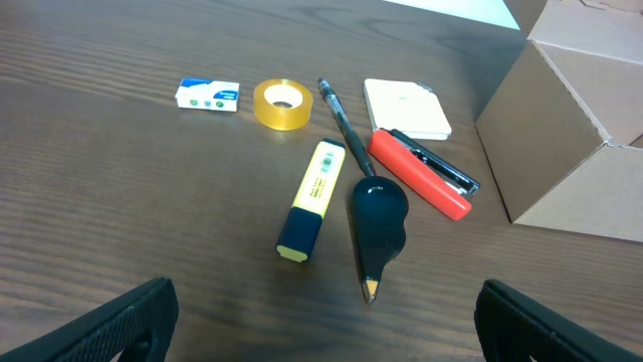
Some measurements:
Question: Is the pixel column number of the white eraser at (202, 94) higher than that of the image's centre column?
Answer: No.

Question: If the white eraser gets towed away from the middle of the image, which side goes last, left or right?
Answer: Right.

